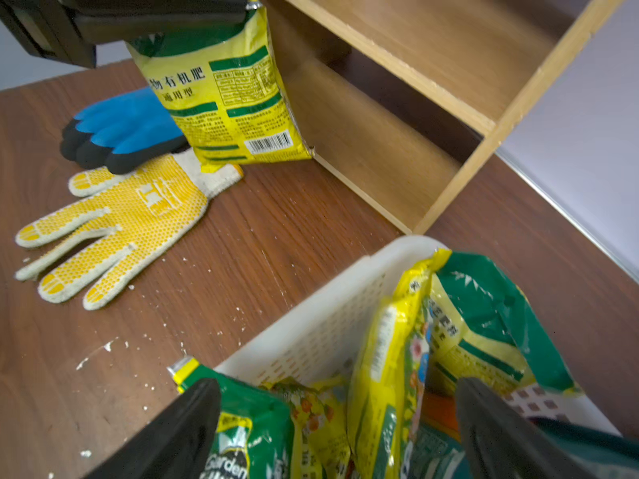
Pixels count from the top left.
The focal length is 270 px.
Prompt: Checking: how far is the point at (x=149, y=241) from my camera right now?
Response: 305 mm

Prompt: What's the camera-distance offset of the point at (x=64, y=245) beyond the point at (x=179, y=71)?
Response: 92 mm

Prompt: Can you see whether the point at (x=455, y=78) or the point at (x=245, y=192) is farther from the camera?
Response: The point at (x=245, y=192)

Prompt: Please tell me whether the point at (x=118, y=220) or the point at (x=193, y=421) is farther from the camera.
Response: The point at (x=118, y=220)

